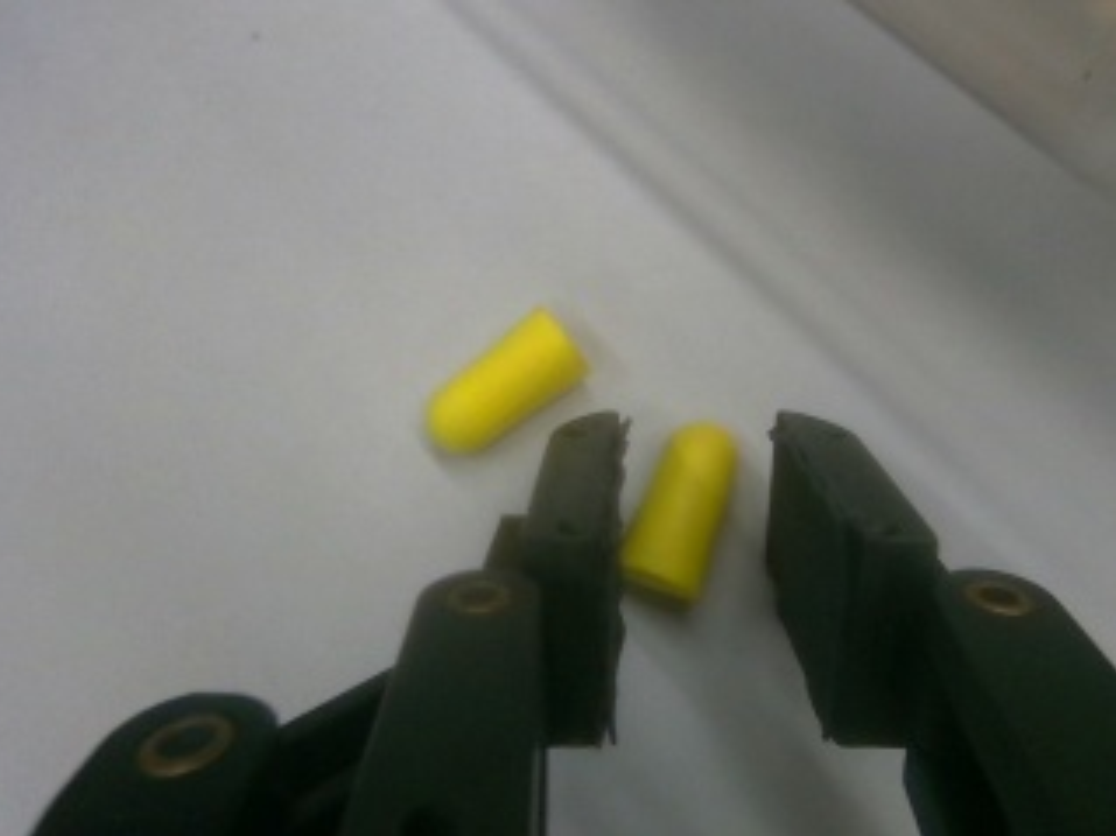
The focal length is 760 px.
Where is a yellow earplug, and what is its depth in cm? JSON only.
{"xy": [530, 369], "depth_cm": 11.1}
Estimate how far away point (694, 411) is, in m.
0.121
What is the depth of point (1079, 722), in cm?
5.2
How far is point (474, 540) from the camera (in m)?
0.113
